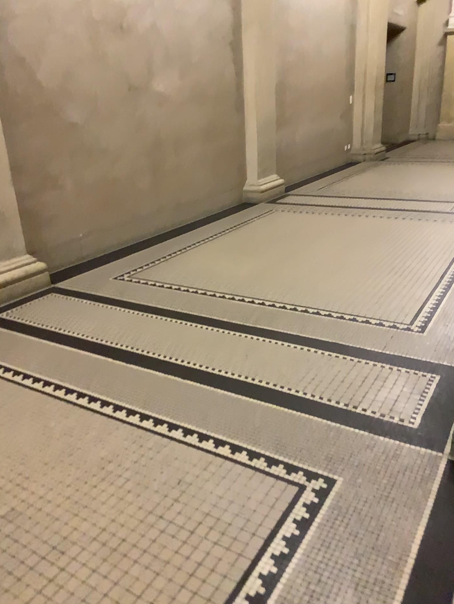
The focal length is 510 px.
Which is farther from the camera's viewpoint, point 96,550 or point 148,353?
point 148,353

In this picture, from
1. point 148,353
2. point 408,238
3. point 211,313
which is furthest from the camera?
point 408,238

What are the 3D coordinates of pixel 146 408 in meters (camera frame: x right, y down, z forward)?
(-0.37, 0.49, 2.35)

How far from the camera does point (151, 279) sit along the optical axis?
13.2 feet

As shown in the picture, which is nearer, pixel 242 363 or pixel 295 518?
pixel 295 518

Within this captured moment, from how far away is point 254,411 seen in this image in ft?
7.50

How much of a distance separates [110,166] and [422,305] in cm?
306

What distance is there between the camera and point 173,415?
228 cm

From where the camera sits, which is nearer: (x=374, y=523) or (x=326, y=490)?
(x=374, y=523)

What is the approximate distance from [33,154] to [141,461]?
9.55 feet

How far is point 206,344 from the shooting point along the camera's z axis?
2918 mm

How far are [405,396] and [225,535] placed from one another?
1104mm

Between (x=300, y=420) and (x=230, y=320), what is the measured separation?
1140mm

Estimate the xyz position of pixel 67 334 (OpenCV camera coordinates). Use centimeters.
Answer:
(-98, 20, 313)

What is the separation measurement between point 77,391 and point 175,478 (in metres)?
0.85

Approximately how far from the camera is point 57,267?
442 centimetres

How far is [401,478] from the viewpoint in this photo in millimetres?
1842

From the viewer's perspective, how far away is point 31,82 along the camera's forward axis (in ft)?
12.6

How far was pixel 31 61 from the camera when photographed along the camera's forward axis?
3.83m

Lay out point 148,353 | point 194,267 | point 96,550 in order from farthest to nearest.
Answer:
1. point 194,267
2. point 148,353
3. point 96,550

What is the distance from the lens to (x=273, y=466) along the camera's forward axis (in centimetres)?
192

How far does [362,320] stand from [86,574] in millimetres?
2132

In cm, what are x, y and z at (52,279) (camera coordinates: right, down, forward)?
(-142, -19, 415)
